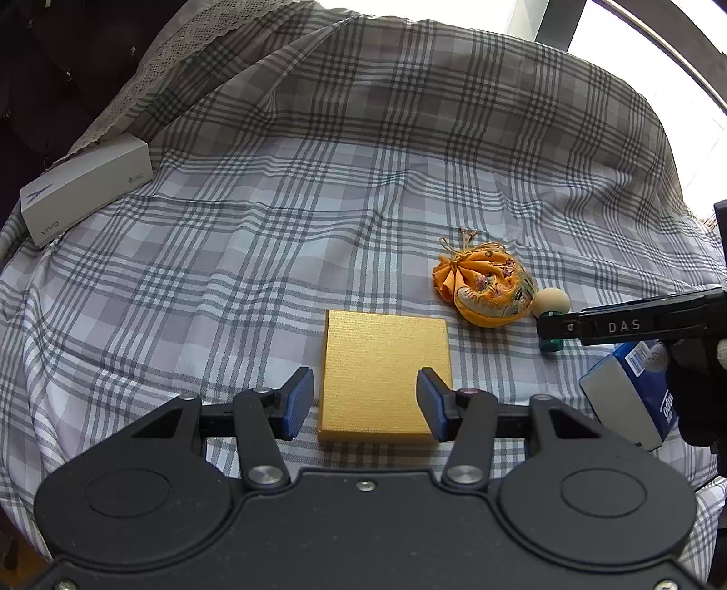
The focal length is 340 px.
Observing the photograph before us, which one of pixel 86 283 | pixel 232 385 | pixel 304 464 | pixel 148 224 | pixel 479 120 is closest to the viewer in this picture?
pixel 304 464

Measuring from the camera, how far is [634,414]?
207 mm

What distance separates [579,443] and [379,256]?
0.891ft

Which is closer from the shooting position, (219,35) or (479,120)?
(219,35)

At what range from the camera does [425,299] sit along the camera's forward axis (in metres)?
0.298

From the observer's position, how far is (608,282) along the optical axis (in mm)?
350

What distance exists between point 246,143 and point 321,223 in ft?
0.648

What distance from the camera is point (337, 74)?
0.390 meters

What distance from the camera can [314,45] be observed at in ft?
1.139

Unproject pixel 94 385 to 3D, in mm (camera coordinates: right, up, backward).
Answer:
(-218, -73, -200)

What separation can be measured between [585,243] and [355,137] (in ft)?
1.163

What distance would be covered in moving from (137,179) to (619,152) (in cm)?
72.2

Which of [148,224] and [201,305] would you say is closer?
[201,305]

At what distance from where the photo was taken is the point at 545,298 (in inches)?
11.11

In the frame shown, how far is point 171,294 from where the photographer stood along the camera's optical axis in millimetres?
262

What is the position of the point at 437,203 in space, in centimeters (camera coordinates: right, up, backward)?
(8.4, 10.9, -38.4)

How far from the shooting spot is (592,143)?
16.20 inches
